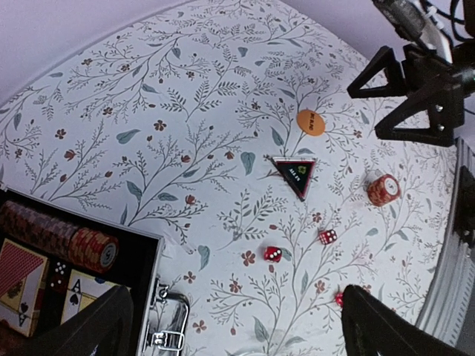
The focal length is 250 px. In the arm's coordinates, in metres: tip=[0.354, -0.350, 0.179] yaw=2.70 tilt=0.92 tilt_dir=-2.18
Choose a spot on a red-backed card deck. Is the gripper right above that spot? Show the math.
Red-backed card deck: at (24, 268)
Spot straight below the gripper: (200, 294)
Error right in the image: about -0.193 m
Error up in the image: about 0.001 m
Image right, in the arm's axes = (cos(yaw), sin(yaw)) = (cos(2.70), sin(2.70)) = (-0.904, 0.427)
Image up, in the arm's axes = (-sin(yaw), cos(yaw)) = (-0.427, -0.904)
Move = error right * image right + error up * image up = -0.193 * (-0.904, 0.427) + 0.001 * (-0.427, -0.904) = (0.174, -0.083) m
New position = tip + move = (0.354, -0.350) + (0.174, -0.083) = (0.528, -0.433) m
Length of the move = sqrt(0.174^2 + (-0.083)^2) = 0.193 m
Lined up (within 0.02 m)? 0.193 >= 0.02, so no
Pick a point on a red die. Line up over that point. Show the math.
Red die: at (272, 254)
Spot straight below the gripper: (200, 294)
Error right in the image: about 0.077 m
Error up in the image: about 0.045 m
Image right, in the arm's axes = (cos(yaw), sin(yaw)) = (cos(2.70), sin(2.70)) = (-0.904, 0.427)
Image up, in the arm's axes = (-sin(yaw), cos(yaw)) = (-0.427, -0.904)
Move = error right * image right + error up * image up = 0.077 * (-0.904, 0.427) + 0.045 * (-0.427, -0.904) = (-0.089, -0.008) m
New position = tip + move = (0.354, -0.350) + (-0.089, -0.008) = (0.265, -0.358) m
Length of the move = sqrt((-0.089)^2 + (-0.008)^2) = 0.089 m
Lined up already (within 0.02 m)? 0.089 >= 0.02, so no
